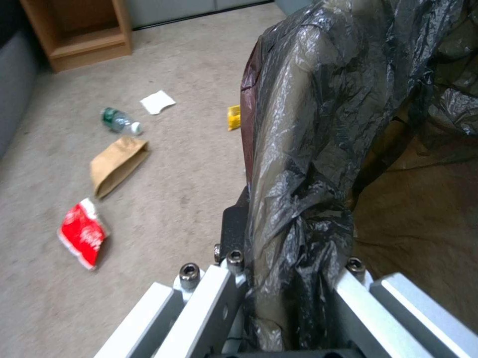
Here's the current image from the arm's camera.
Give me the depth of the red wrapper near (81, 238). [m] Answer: approx. 0.599 meters
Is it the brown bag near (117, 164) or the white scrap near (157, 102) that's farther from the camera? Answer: the white scrap
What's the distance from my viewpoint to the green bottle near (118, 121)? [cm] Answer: approx. 88.0 centimeters
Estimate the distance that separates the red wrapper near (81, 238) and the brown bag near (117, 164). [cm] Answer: approx. 18.5 centimeters
